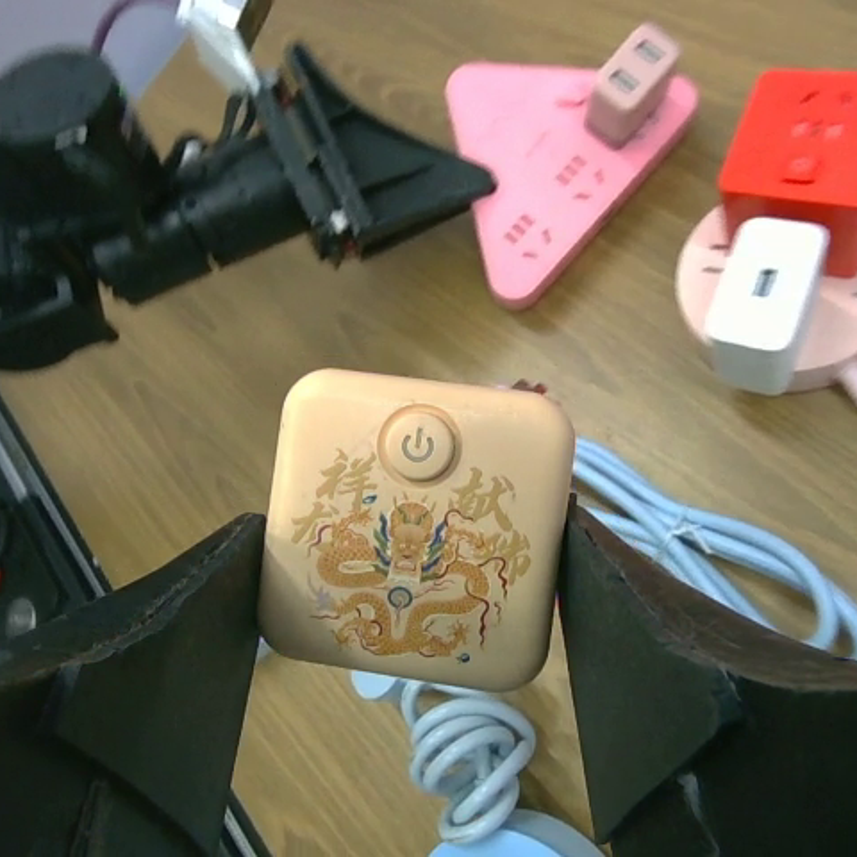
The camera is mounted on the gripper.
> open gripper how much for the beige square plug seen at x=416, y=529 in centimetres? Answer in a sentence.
Edge to edge, the beige square plug seen at x=416, y=529 spans 5.5 cm.
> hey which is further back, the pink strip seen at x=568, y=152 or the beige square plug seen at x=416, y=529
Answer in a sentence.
Of the pink strip seen at x=568, y=152 and the beige square plug seen at x=416, y=529, the more remote from the camera is the pink strip.
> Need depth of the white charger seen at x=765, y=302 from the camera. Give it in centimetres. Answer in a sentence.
Relative to the camera, the white charger seen at x=765, y=302 sits at a depth of 27.0 cm.
